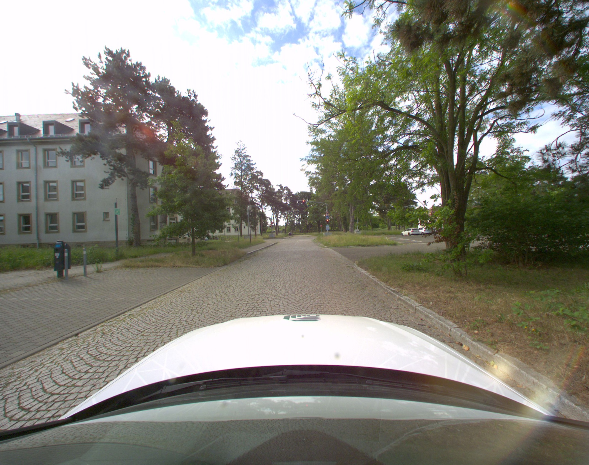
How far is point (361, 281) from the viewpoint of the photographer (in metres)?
6.77

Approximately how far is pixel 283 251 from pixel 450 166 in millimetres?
11837

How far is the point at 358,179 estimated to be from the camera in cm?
906

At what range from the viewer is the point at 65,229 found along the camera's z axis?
2383 centimetres

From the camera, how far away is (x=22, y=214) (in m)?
23.9

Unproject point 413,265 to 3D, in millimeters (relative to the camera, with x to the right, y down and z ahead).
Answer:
(3517, 1039, 6768)

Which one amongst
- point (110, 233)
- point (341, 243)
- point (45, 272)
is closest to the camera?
point (45, 272)

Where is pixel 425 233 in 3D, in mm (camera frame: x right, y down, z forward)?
(3568, 68, 6184)

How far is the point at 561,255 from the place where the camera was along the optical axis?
22.2 ft

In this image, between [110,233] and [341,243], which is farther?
[110,233]

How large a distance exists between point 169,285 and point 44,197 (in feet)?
95.7

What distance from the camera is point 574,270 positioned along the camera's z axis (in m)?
5.95

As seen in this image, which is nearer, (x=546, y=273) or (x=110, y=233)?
(x=546, y=273)

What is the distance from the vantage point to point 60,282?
7694mm

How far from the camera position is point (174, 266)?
10843 millimetres

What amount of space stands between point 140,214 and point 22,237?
12.0 metres

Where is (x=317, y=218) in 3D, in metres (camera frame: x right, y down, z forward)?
(5.91, -3.97, 68.02)

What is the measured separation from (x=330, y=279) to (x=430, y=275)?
2733 mm

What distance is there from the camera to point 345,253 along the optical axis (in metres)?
14.6

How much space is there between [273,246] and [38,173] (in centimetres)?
2651

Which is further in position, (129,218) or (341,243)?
(129,218)

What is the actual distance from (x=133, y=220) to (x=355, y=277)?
22285 millimetres

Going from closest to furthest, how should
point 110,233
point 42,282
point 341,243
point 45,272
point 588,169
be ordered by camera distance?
point 588,169, point 42,282, point 45,272, point 341,243, point 110,233
